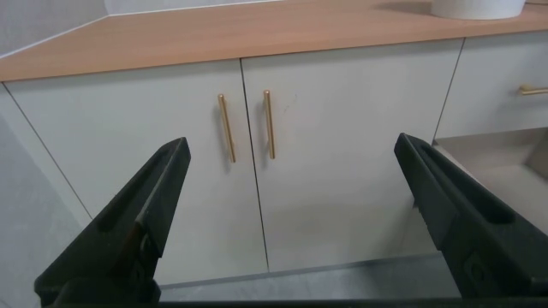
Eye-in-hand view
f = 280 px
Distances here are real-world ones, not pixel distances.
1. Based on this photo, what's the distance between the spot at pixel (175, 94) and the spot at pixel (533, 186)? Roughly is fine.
94 centimetres
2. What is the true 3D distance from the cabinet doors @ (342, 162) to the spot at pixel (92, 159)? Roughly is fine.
55 centimetres
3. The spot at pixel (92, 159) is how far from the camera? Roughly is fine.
58 centimetres
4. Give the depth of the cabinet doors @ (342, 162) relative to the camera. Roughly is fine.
66 centimetres
